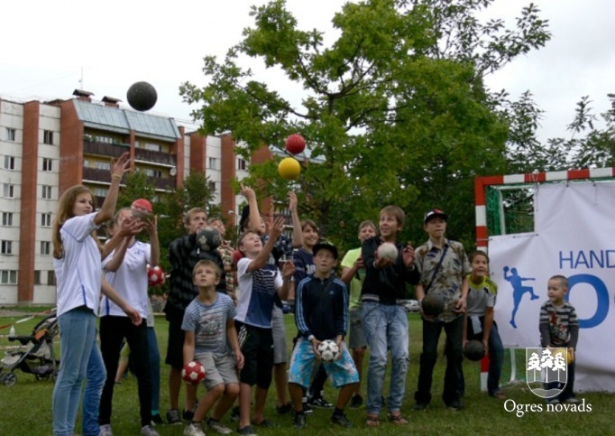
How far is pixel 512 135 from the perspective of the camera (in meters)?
15.2

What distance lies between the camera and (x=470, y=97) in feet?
50.0

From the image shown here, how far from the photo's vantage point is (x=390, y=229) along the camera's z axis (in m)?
7.80

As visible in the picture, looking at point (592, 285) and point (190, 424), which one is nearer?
point (190, 424)

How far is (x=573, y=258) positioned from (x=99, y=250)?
607cm

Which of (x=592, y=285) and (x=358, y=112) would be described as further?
(x=358, y=112)

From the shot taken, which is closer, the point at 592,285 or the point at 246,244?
the point at 246,244

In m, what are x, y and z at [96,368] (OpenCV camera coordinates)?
(-1.76, 1.26, 6.24)

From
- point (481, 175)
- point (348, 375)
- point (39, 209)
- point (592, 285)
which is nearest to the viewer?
point (348, 375)

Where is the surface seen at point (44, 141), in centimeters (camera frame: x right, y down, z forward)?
(-2355, -687, 6694)

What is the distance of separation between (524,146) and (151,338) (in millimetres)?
9902

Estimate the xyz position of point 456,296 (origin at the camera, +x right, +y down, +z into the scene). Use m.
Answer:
(1.64, 0.86, 8.20)

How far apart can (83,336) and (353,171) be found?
32.6 ft

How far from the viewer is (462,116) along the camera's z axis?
49.6 feet

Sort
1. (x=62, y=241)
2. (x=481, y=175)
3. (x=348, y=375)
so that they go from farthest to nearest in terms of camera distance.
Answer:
(x=481, y=175) → (x=348, y=375) → (x=62, y=241)

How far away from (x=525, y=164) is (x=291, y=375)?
29.7 ft

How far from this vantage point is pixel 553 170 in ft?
47.3

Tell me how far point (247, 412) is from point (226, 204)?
70672 mm

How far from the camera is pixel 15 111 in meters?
66.2

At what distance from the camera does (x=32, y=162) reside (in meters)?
66.6

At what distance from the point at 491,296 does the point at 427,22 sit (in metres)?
7.89

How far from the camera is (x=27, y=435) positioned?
6.91m

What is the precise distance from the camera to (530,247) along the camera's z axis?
970 centimetres
